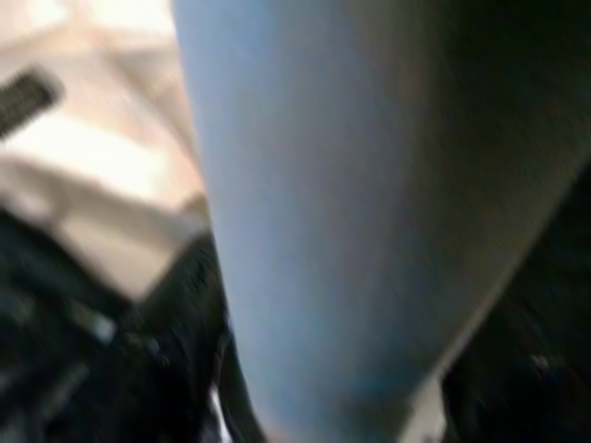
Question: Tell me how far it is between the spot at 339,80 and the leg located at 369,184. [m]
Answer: 0.013m

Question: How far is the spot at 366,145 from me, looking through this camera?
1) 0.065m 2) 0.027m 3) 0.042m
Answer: 3

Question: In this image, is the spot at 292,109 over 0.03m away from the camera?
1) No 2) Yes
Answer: 2

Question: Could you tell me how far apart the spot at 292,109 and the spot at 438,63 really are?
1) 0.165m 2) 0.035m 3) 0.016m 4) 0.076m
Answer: 3

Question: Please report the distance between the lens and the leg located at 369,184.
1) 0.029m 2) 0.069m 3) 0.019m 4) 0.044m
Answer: 4

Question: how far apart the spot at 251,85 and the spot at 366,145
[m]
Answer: 0.015m

